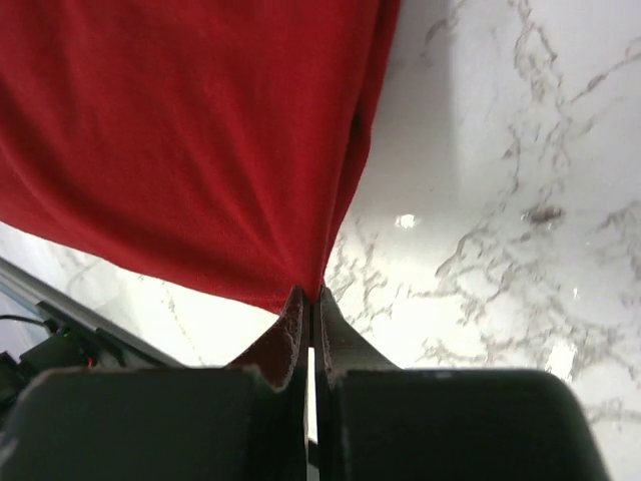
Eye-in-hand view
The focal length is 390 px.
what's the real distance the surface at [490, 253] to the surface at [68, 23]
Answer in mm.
224

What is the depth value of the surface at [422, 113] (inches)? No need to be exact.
6

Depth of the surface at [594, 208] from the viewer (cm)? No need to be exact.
13

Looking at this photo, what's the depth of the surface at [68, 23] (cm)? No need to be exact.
19

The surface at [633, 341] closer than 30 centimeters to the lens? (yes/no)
Yes.

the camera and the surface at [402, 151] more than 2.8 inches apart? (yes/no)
Yes.

